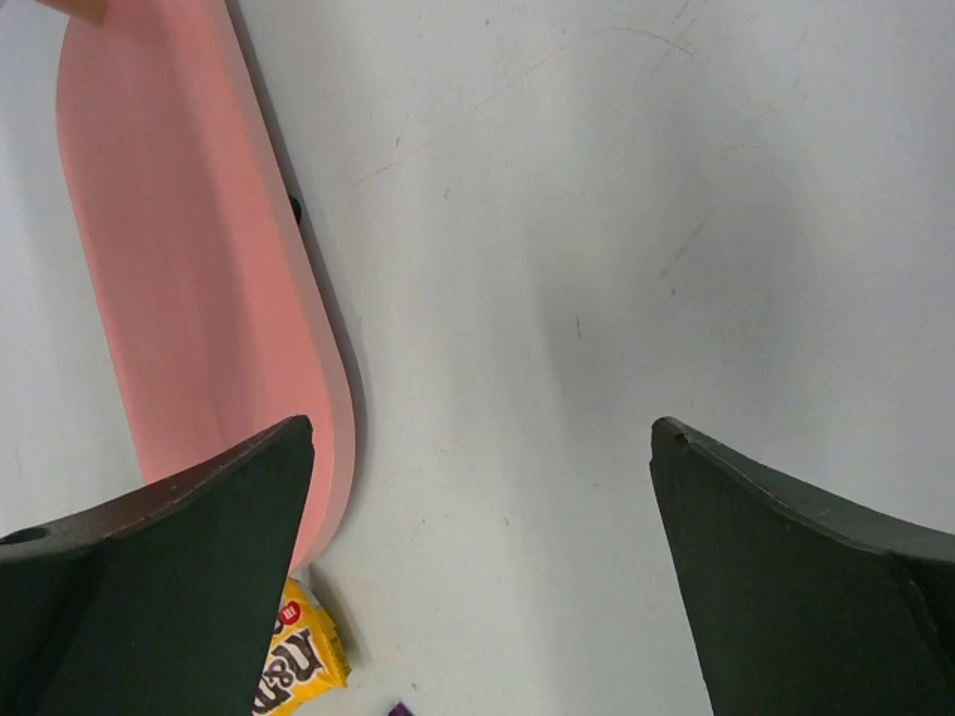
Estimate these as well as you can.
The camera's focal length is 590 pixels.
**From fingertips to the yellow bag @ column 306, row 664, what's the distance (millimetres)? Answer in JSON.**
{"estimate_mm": 232}

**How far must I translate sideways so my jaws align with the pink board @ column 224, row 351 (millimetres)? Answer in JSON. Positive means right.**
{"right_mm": -139}

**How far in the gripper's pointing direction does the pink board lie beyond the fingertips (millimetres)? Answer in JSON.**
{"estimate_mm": 122}

